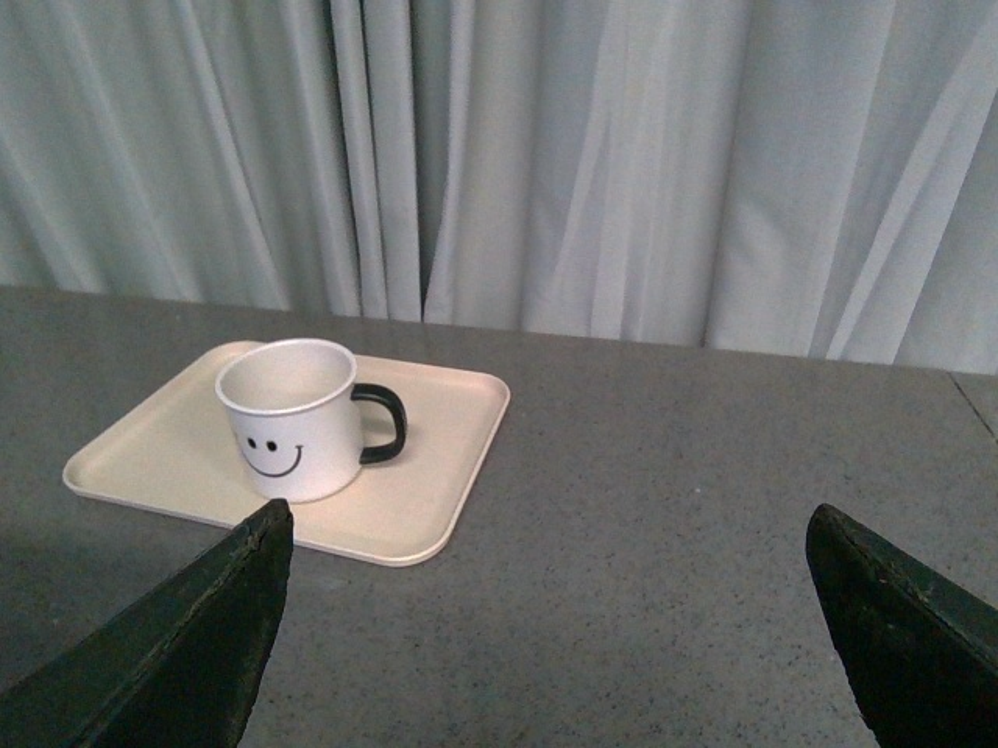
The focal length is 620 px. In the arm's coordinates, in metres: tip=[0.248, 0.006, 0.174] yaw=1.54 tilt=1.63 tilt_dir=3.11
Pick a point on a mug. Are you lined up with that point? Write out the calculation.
Mug: at (289, 393)
Going straight down, the gripper lands: below the picture
Gap right in the picture ≈ -0.170 m
Gap up in the picture ≈ 0.332 m
Picture right, in the arm's axes = (cos(yaw), sin(yaw)) = (cos(1.54), sin(1.54)) = (0.031, 1.000)
Picture up, in the arm's axes = (-sin(yaw), cos(yaw)) = (-1.000, 0.031)
Move = gap right × picture right + gap up × picture up = -0.170 × (0.031, 1.000) + 0.332 × (-1.000, 0.031) = (-0.337, -0.160) m
New position = tip + move = (0.248, 0.006) + (-0.337, -0.160) = (-0.089, -0.154) m
Distance to move = √((-0.337)² + (-0.160)²) = 0.373 m
Lined up (within 0.02 m)? 0.373 ≥ 0.02, so no
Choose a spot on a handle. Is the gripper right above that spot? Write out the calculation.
Handle: at (371, 393)
Going straight down, the gripper lands: below the picture
Gap right in the picture ≈ -0.100 m
Gap up in the picture ≈ 0.301 m
Picture right, in the arm's axes = (cos(yaw), sin(yaw)) = (cos(1.54), sin(1.54)) = (0.031, 1.000)
Picture up, in the arm's axes = (-sin(yaw), cos(yaw)) = (-1.000, 0.031)
Move = gap right × picture right + gap up × picture up = -0.100 × (0.031, 1.000) + 0.301 × (-1.000, 0.031) = (-0.304, -0.091) m
New position = tip + move = (0.248, 0.006) + (-0.304, -0.091) = (-0.056, -0.085) m
Distance to move = √((-0.304)² + (-0.091)²) = 0.317 m
Lined up (within 0.02 m)? 0.317 ≥ 0.02, so no
